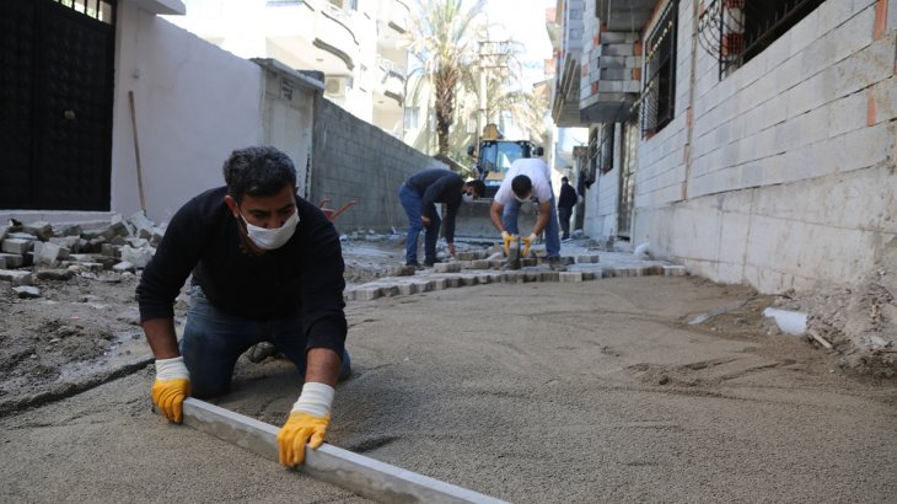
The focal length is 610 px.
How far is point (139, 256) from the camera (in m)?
5.602
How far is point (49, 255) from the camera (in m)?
4.986
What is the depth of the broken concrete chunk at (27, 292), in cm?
405.9
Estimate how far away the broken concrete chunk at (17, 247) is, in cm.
488.7
